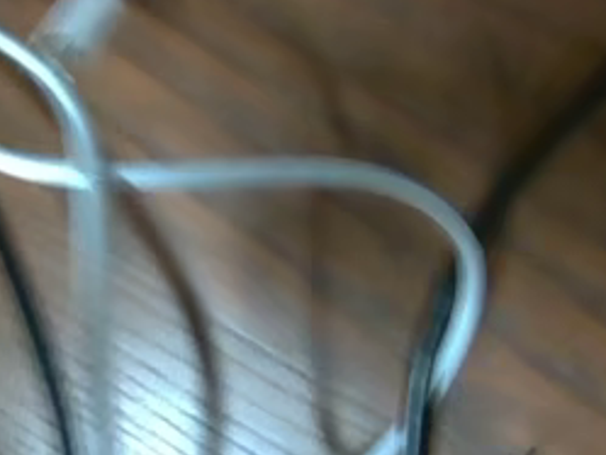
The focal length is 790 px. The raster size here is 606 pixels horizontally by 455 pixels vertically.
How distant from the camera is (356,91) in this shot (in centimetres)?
15.6

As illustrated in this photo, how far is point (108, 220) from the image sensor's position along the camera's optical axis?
6.48 inches

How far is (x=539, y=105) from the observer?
152 millimetres

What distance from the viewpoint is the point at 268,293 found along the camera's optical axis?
0.160 m

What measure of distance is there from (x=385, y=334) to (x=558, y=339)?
30 mm

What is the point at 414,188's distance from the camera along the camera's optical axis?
15.5cm

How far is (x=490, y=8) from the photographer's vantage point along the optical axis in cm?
15.3

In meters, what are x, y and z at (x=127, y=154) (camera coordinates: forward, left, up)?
(0.164, 0.037, 0.015)

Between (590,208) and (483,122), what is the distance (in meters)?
0.024

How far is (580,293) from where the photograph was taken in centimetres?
15.1

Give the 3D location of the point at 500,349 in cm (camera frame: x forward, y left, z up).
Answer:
(15.4, -3.5, -2.3)

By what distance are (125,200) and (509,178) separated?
0.074 metres

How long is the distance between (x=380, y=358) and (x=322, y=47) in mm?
61

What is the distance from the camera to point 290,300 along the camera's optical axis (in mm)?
159

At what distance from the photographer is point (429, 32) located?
0.154 meters

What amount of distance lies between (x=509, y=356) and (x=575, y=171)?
1.37 inches

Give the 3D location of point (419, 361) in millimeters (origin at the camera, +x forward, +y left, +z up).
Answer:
(156, -22, -26)

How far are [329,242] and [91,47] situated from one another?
6.4 cm
